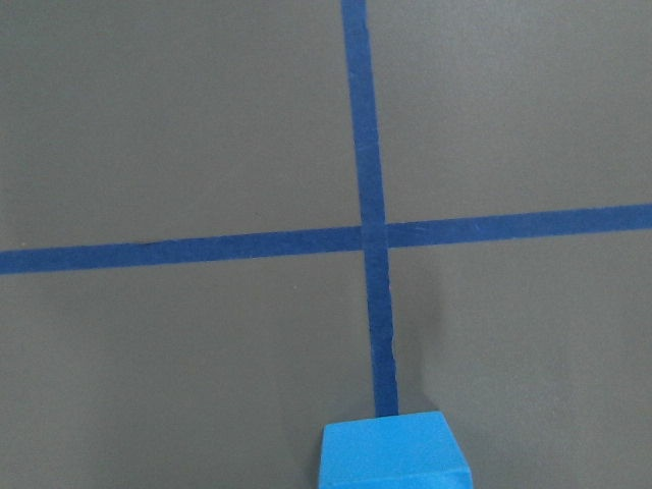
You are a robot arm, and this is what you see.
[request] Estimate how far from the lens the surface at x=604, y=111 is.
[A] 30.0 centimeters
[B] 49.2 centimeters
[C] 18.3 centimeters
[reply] C
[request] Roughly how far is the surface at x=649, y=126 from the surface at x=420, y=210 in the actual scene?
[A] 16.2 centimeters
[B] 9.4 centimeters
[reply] B
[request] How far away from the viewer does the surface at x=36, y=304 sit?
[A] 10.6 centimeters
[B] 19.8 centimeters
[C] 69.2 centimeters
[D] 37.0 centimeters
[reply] B
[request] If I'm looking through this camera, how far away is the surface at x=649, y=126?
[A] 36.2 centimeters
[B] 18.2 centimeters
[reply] B
